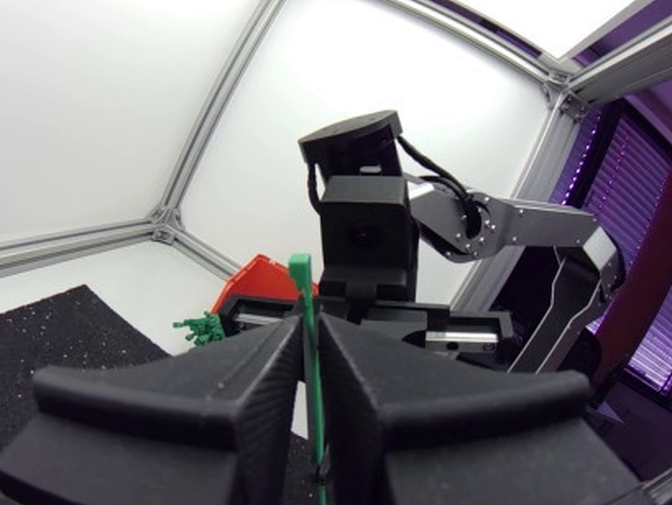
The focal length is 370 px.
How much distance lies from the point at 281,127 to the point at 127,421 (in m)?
0.828

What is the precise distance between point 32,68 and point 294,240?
640 mm

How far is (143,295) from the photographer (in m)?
0.602

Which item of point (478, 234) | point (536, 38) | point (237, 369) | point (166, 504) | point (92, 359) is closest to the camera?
point (166, 504)

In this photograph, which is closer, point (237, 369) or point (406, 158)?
point (237, 369)

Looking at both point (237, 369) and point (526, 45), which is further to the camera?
point (526, 45)

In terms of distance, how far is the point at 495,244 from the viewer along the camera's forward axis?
0.948 feet

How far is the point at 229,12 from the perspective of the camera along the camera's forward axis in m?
0.649

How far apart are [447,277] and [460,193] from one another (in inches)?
22.52

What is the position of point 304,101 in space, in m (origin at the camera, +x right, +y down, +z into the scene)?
(-0.067, -0.338, 0.784)

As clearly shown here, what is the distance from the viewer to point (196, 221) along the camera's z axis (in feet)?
2.851

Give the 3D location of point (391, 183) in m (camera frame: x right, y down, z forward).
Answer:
(0.029, -0.035, 0.185)

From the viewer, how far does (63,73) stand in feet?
1.221

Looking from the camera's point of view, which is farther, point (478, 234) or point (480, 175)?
point (480, 175)

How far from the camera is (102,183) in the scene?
1.976ft

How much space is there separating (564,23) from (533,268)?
1.527m

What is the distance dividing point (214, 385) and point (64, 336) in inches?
19.05

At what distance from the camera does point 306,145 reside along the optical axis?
0.746ft

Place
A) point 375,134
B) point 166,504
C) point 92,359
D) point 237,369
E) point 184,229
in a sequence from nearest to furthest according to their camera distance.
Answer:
1. point 166,504
2. point 237,369
3. point 375,134
4. point 92,359
5. point 184,229

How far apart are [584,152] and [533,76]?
2116mm

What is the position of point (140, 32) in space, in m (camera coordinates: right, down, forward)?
(-0.314, -0.354, 0.466)

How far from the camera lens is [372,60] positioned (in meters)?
0.748

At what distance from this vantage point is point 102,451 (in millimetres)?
34
